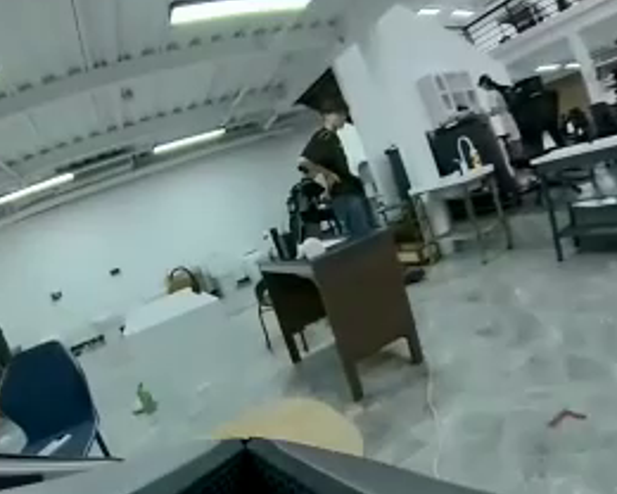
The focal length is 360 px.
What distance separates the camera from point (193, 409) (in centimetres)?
209.4

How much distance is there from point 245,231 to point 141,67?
2531 millimetres

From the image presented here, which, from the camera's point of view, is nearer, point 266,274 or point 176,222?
point 266,274

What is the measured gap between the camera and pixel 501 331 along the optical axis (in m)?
1.878

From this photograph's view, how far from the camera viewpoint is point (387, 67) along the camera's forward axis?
3.659m

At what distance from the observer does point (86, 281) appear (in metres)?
4.129

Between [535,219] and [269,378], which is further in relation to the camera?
[535,219]

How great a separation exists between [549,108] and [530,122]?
0.690 ft

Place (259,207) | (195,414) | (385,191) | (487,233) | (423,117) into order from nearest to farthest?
(195,414) < (487,233) < (423,117) < (385,191) < (259,207)

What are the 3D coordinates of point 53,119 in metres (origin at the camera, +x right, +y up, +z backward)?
(-2.774, 1.470, -3.238)

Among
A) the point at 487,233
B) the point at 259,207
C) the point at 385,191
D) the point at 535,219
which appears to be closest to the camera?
the point at 535,219

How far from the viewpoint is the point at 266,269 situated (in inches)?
84.69

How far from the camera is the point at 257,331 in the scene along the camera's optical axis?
3364 mm

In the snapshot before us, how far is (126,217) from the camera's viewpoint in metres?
4.352

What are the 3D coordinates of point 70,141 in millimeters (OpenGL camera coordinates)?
(-3081, 1447, -3962)

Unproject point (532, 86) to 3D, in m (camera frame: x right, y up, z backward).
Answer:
(2.010, 1.401, -2.867)

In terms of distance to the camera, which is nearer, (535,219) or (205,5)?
(205,5)

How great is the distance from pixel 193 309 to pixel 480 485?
6.755 ft

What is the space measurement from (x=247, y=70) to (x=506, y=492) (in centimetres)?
461.8

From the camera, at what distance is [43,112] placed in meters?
2.990

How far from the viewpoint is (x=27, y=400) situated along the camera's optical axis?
46.26 inches

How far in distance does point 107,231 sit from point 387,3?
13.946 feet

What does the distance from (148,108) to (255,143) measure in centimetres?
154.5
